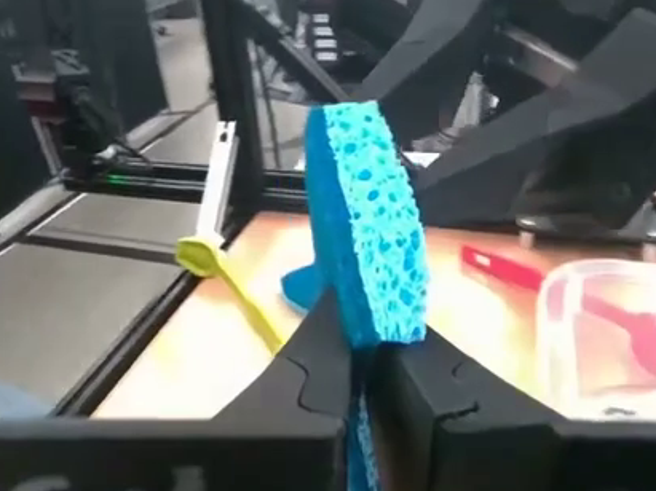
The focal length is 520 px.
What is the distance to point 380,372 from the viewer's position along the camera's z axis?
0.08 metres

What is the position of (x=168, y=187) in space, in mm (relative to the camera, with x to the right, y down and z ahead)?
(-225, -82, 722)

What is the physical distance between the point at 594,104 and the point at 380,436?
0.327 feet

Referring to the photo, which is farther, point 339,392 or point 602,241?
point 602,241

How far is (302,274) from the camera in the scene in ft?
1.58

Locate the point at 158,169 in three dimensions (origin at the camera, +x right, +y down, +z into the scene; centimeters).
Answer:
(-24.9, -11.2, 75.0)

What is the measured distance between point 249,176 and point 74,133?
12.12 inches

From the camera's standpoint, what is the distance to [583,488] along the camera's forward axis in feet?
0.12

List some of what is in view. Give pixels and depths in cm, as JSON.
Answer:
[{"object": "sponge", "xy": [367, 244], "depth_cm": 8.2}]

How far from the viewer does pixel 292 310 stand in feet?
1.51

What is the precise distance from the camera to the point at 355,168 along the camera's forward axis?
86 millimetres

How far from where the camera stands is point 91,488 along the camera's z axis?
0.115 feet

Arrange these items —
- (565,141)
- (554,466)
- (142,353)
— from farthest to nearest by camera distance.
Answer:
(142,353) > (565,141) > (554,466)

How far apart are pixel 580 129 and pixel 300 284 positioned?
0.36m

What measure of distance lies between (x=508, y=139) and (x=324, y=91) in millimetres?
460

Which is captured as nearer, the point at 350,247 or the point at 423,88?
the point at 350,247

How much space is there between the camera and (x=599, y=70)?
0.435 ft

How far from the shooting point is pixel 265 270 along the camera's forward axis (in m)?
0.52
